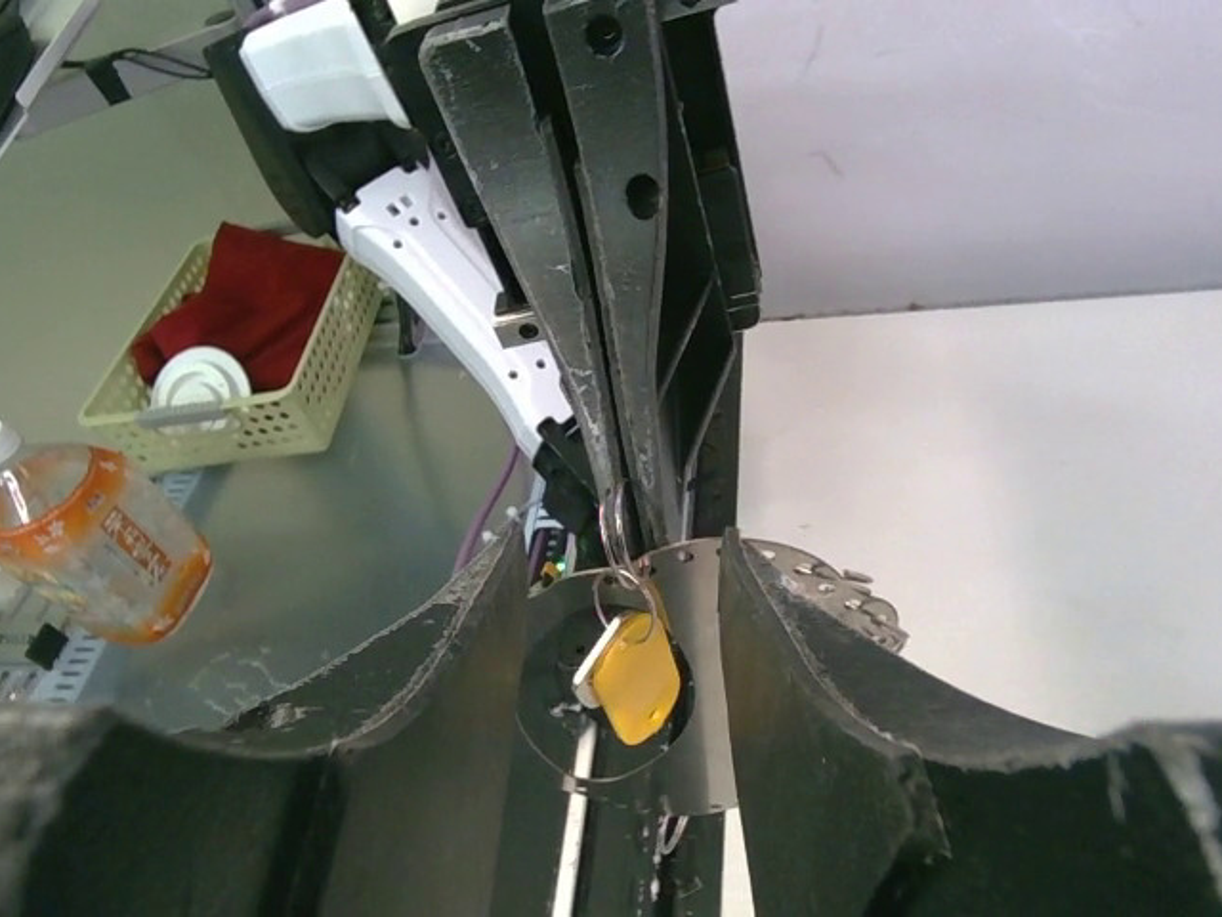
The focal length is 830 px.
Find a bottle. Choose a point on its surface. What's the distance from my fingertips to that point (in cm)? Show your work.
Where the fingertips would meet: at (620, 552), depth ≈ 14.9 cm
Bottle: at (84, 530), depth ≈ 55.7 cm
Ahead = object depth - fingertip depth = 55.7 - 14.9 = 40.8 cm
Right of the fingertips ≈ -37.0 cm
Down from the fingertips ≈ 3.2 cm
Straight-line distance = sqrt(ahead^2 + right^2 + down^2) = sqrt(40.8^2 + (-37.0)^2 + 3.2^2) = 55.2 cm
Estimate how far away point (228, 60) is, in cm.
45.7
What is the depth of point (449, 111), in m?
0.176
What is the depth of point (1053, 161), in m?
0.676
